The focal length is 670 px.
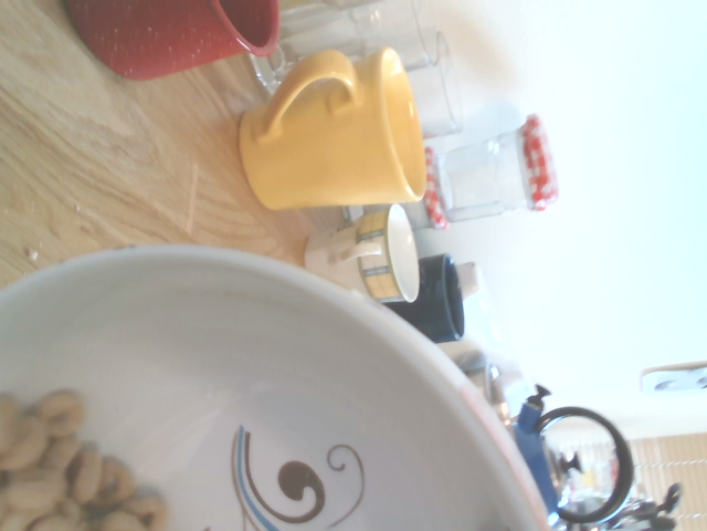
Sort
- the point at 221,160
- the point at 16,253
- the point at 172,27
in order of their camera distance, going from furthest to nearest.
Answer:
the point at 221,160 > the point at 172,27 > the point at 16,253

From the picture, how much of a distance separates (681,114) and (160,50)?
20.43 inches

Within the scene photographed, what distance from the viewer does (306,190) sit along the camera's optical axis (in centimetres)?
46.6

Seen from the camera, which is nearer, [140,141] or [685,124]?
[140,141]

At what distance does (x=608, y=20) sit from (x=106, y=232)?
0.46 m

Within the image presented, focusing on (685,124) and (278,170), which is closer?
(278,170)

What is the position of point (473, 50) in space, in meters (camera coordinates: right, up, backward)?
(0.105, 0.186, -0.599)

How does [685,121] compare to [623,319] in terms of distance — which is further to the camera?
[623,319]

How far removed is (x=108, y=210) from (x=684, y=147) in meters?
0.58

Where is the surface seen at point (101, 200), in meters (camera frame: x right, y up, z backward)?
(-0.120, 0.028, -0.320)

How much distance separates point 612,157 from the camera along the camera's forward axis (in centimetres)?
68.5

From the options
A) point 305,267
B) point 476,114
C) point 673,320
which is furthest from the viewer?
point 673,320

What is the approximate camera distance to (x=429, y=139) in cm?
65.3

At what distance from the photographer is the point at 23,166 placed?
10.93 inches

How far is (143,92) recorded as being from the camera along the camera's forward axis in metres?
0.37

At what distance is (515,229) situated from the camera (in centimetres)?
75.6

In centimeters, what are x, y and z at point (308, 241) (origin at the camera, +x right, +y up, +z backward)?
(-3.9, 1.5, -55.5)

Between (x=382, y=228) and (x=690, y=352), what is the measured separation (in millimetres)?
612

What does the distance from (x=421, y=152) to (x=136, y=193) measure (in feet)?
0.78

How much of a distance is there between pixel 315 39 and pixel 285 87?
0.11 metres

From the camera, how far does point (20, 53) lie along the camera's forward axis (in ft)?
0.94

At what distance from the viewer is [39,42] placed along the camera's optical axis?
300mm

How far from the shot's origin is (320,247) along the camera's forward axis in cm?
53.8
